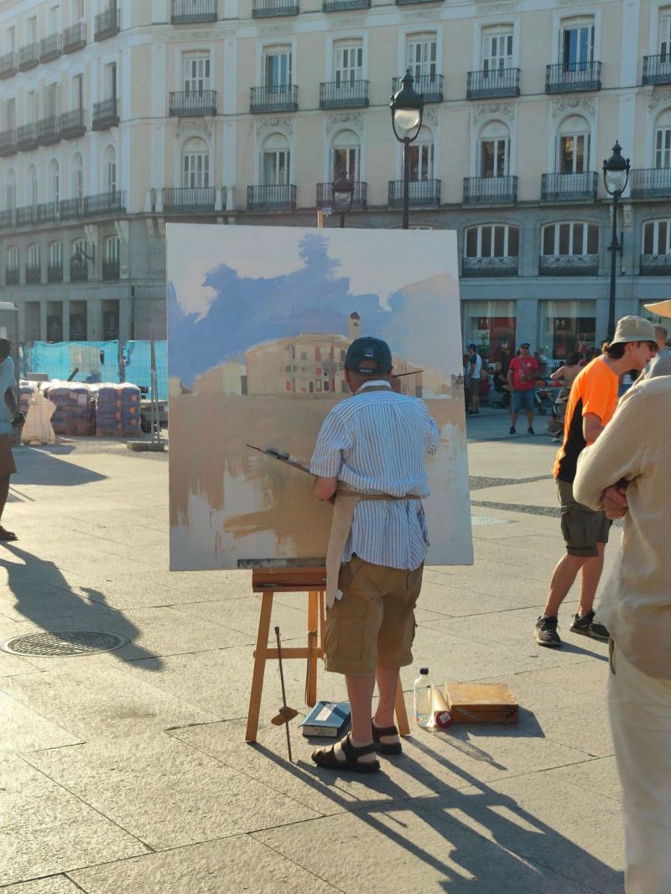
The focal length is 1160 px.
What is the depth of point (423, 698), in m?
5.500
